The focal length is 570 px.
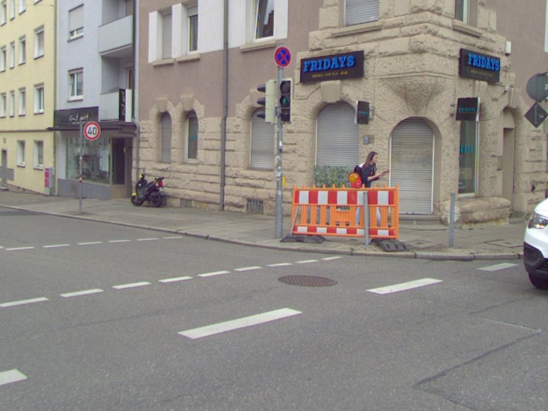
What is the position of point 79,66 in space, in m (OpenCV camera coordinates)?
(-8.88, -6.08, 24.82)

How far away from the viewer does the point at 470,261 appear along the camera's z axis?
10213 millimetres

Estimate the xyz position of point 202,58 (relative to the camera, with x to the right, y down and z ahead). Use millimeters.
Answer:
(-2301, -4571, 18013)

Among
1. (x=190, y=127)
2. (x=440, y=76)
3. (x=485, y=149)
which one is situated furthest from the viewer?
(x=190, y=127)

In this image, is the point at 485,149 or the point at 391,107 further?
the point at 485,149

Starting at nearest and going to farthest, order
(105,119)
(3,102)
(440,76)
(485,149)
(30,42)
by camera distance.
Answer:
(440,76), (485,149), (105,119), (30,42), (3,102)

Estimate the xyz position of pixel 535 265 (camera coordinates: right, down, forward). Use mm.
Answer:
(3247, 703, 7733)

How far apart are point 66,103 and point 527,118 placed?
19477mm

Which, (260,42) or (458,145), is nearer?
(458,145)

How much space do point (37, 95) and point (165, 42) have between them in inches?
530

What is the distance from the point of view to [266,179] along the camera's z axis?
16287 mm

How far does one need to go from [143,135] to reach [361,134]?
9.74m

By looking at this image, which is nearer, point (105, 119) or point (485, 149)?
point (485, 149)

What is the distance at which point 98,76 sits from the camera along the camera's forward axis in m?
23.4

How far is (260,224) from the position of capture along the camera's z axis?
46.0 feet

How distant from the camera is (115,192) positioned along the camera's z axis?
75.4ft

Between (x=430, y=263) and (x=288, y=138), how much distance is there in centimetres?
670

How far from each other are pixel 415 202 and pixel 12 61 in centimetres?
2896

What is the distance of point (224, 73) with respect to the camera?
1719 cm

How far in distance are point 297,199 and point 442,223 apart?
3.77 m

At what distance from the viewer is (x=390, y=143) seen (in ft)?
44.5

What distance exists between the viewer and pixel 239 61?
16.8 meters

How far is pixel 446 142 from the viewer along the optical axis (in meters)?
13.5
